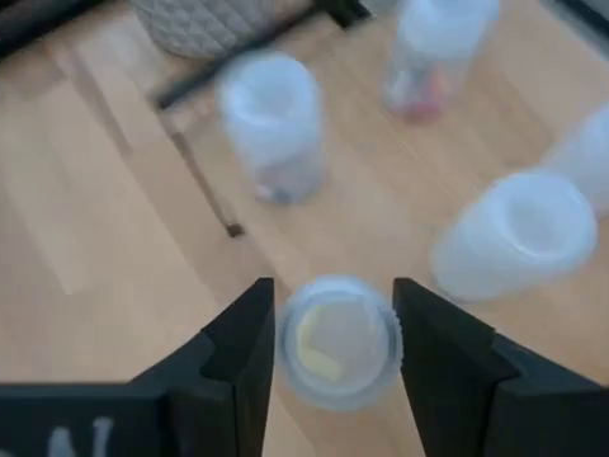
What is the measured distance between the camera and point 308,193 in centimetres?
19.1

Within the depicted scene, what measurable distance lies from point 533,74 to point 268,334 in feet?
0.663

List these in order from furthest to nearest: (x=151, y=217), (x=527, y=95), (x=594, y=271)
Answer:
(x=151, y=217), (x=527, y=95), (x=594, y=271)

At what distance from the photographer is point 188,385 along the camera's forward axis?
56 millimetres

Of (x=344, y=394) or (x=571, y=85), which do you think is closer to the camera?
(x=344, y=394)

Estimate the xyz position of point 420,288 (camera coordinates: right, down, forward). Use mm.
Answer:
(27, 14, 97)

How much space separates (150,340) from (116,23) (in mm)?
315

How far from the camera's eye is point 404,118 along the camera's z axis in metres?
0.204

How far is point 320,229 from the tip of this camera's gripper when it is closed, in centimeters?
8.0

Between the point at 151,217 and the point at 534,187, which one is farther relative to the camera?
the point at 151,217

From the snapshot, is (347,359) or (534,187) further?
(534,187)

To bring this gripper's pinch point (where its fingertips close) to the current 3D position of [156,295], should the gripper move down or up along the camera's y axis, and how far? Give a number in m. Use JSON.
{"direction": "down", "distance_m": 0.033}

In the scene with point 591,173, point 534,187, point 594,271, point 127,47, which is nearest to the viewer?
point 534,187

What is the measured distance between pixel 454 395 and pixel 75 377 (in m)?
0.317

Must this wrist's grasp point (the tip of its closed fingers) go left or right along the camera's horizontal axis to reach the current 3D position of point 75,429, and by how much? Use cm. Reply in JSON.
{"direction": "left", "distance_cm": 2.7}

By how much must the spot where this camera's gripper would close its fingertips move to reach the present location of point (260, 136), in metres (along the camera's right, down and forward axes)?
(-0.022, -0.051, 0.032)

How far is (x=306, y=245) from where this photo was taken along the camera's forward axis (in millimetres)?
185

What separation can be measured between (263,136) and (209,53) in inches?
11.09

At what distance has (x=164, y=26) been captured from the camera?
0.353m

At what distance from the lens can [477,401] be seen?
2.54 inches

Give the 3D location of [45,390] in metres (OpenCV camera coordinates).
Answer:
(-0.022, 0.014, 0.034)

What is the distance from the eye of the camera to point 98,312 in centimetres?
31.9

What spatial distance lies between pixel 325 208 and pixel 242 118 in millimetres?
67

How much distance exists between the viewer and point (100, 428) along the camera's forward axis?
0.035 metres

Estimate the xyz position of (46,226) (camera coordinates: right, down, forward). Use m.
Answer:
(-0.219, -0.002, 0.342)

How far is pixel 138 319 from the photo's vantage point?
1.043ft

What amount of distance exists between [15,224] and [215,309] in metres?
0.189
